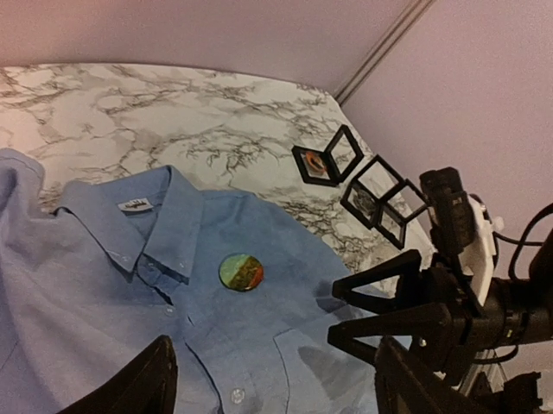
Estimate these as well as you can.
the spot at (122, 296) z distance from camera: 19.8cm
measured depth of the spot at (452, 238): 15.9cm
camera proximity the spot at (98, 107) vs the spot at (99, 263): the spot at (99, 263)
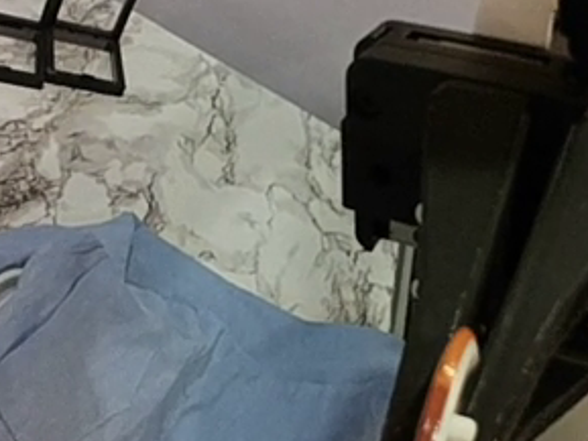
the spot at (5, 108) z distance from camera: 48.8cm
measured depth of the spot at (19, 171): 45.6cm
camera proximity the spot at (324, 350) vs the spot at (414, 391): the spot at (414, 391)
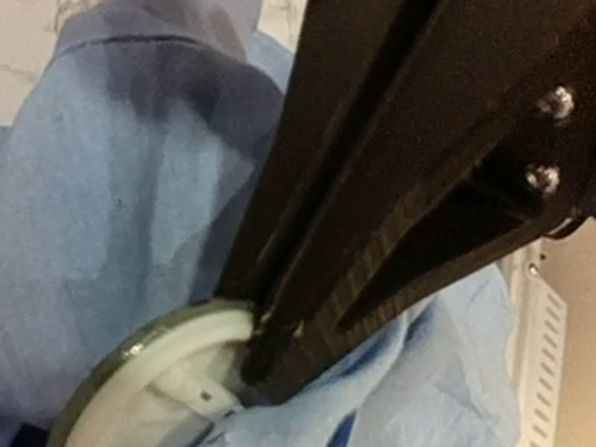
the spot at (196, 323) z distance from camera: 7.9cm
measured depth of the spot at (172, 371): 7.8cm
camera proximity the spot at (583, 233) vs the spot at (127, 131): the spot at (127, 131)
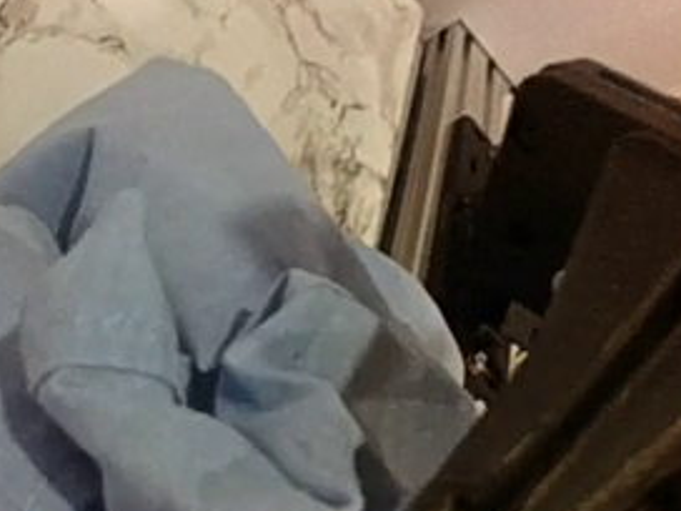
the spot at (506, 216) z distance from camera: 16.0cm
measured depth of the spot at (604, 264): 11.0cm
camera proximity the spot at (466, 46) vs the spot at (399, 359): the spot at (399, 359)
